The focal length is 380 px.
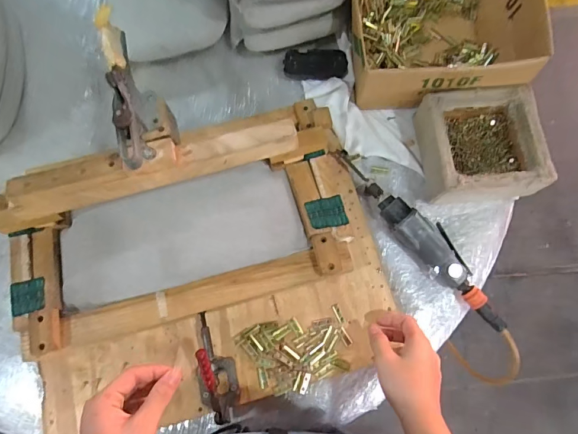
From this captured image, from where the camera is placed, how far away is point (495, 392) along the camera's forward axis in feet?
4.035

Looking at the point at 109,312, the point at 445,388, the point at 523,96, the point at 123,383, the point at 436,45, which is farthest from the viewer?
the point at 445,388

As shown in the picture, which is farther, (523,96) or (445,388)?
(445,388)

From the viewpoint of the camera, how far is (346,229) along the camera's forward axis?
0.572 m

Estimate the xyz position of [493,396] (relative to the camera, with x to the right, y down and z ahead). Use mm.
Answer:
(653, 574, 1225)

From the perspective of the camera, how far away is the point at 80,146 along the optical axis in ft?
2.298

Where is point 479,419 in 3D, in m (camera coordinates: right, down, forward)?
(0.613, 0.649, 1.232)

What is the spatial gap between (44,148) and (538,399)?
148.9cm

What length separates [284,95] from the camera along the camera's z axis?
2.314 ft

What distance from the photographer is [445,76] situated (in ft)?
1.930

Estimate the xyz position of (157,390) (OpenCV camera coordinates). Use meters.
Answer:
(-0.138, 0.181, 0.401)

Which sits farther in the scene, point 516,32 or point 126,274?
point 516,32

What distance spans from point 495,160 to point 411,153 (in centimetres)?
13.7

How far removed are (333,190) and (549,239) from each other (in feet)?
4.141

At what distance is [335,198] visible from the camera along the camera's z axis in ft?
1.922

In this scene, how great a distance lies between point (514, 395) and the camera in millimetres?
1198

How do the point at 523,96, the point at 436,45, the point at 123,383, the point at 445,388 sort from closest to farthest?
1. the point at 123,383
2. the point at 523,96
3. the point at 436,45
4. the point at 445,388

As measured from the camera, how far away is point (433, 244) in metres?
0.597

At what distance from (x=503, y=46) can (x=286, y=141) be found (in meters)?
0.437

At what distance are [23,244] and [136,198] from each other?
7.46 inches

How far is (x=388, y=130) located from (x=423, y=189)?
121mm

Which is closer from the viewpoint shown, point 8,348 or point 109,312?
point 109,312

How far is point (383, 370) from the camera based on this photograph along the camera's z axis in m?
0.470
